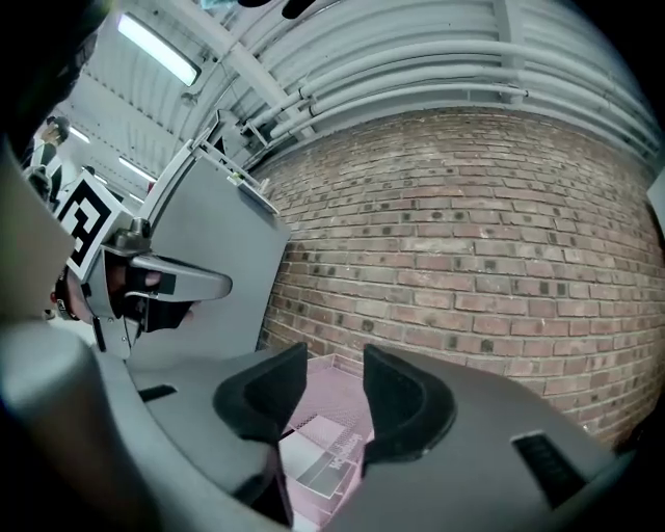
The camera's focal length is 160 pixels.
Give me the range from the camera to the spot at (334, 171). Give it in millimeters. No need to be exact. 873 mm
Which of the two, the spot at (430, 269) or the spot at (365, 193), is further from the camera? the spot at (365, 193)
Can you estimate how far the spot at (365, 193) is from the spot at (453, 203) in millimeters? No need to be exact. 381 mm
210 mm: is the spot at (453, 203) farther than that from the camera? Answer yes or no. yes
How far off is the spot at (354, 304) from the spot at (415, 259) in millimeters? No need to be exact. 259 mm
